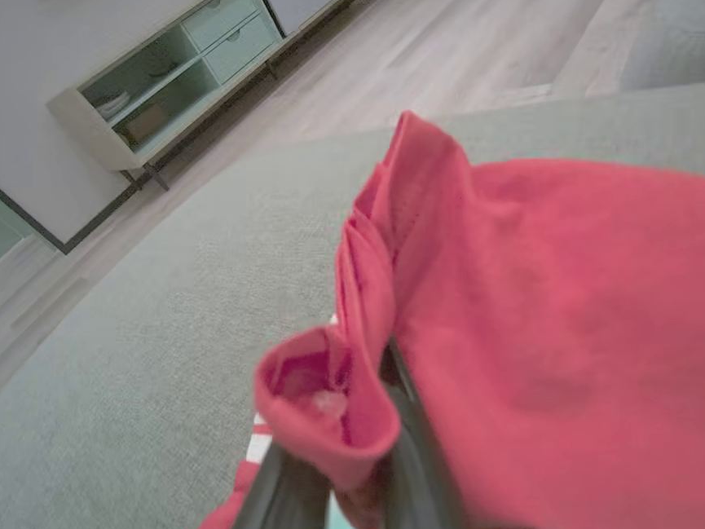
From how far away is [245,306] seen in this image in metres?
0.242

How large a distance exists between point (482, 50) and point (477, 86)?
9.61 inches

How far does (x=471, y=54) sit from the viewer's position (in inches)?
53.50

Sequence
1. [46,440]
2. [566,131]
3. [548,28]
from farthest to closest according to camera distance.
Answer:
[548,28] → [46,440] → [566,131]

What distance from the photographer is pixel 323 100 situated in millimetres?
1761

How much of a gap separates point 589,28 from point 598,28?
0.027m

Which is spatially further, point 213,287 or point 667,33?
point 667,33

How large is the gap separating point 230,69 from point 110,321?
1.885m

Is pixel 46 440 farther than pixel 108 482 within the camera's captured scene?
Yes

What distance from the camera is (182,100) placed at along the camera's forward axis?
6.793 ft

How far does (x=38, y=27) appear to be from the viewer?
66.83 inches

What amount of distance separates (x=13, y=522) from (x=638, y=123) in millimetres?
408

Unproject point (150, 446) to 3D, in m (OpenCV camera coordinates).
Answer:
(-0.104, 0.094, 0.197)

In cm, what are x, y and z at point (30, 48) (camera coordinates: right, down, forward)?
(-133.2, -89.5, 168.6)

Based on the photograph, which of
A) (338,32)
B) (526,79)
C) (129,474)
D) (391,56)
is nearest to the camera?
(129,474)

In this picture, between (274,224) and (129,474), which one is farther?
(274,224)

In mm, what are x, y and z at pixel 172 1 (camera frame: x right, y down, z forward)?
(-890, -1298, 2069)

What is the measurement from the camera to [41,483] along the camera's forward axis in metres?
0.225

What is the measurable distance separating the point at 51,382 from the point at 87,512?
0.177 m

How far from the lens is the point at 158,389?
228 mm

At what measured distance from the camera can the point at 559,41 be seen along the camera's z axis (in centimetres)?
113.5

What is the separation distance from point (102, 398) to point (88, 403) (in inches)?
0.63

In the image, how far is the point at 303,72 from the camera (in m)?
2.258
